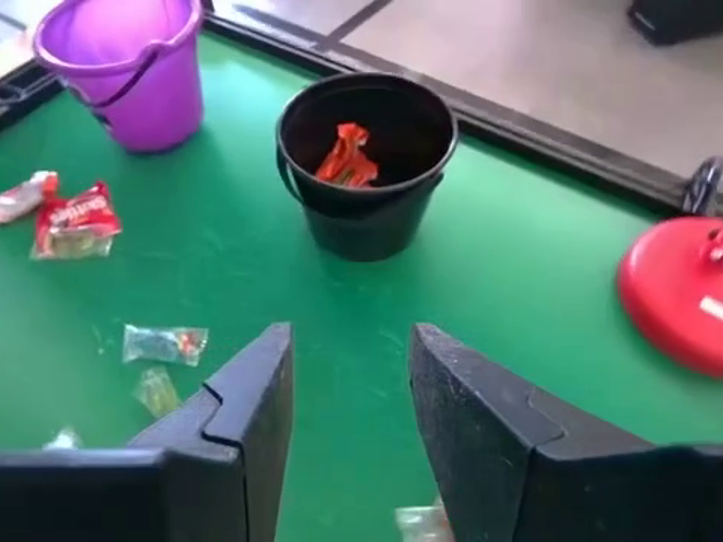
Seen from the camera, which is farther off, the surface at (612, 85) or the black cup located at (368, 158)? the surface at (612, 85)
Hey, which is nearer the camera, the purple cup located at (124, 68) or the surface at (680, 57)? the purple cup located at (124, 68)
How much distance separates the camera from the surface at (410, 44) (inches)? 83.0 inches
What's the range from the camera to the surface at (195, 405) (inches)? 2.7 inches
